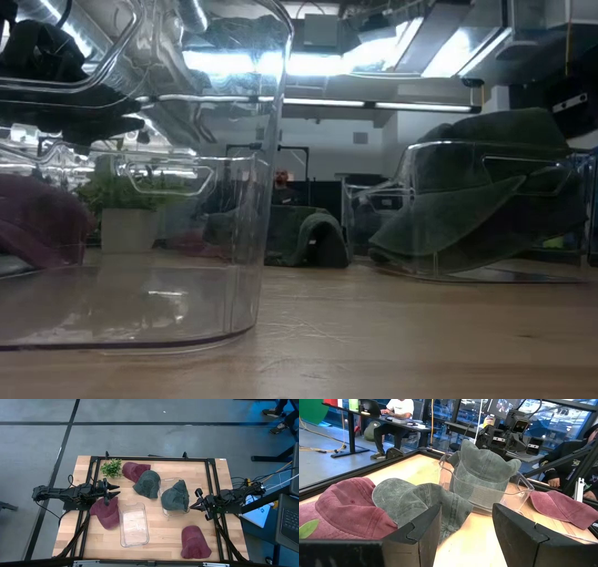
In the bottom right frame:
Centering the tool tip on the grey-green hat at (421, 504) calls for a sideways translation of 6 centimetres to the left.
